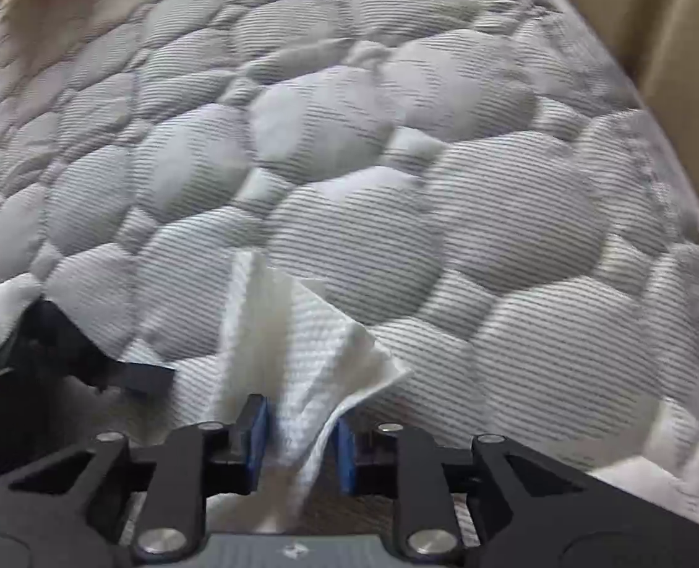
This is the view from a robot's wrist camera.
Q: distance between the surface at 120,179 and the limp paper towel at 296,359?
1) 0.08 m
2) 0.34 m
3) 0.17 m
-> 3) 0.17 m
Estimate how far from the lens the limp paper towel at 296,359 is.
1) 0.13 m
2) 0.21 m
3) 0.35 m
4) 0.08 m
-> 1) 0.13 m
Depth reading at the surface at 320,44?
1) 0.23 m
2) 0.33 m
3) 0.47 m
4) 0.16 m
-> 1) 0.23 m
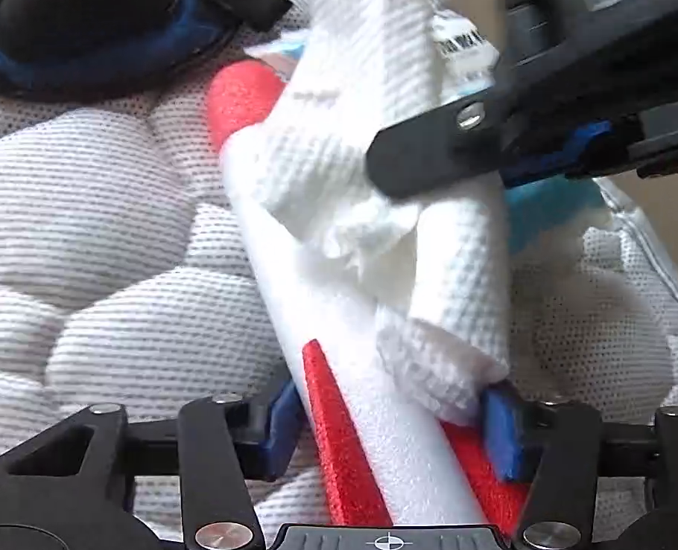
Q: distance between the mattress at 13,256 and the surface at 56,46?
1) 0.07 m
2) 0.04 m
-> 1) 0.07 m
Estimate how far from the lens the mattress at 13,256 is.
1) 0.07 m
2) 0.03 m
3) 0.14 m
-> 3) 0.14 m
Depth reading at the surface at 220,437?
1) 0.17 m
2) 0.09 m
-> 2) 0.09 m
